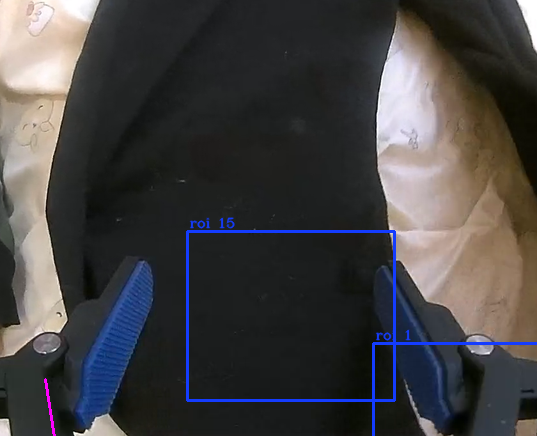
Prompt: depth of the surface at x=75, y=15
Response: ~0.254 m

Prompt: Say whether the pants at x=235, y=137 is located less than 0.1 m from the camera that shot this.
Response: no

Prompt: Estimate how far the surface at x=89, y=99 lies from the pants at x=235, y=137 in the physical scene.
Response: ~0.101 m

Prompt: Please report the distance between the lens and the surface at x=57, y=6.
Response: ~0.249 m

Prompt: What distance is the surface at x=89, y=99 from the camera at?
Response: ~0.227 m

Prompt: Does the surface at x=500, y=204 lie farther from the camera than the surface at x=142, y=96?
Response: yes

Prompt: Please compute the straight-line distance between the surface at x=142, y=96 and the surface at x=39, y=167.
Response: ~0.094 m

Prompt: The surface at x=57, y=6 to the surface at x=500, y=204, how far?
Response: ~0.398 m

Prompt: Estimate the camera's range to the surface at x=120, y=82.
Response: ~0.242 m

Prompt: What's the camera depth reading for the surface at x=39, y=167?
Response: ~0.249 m

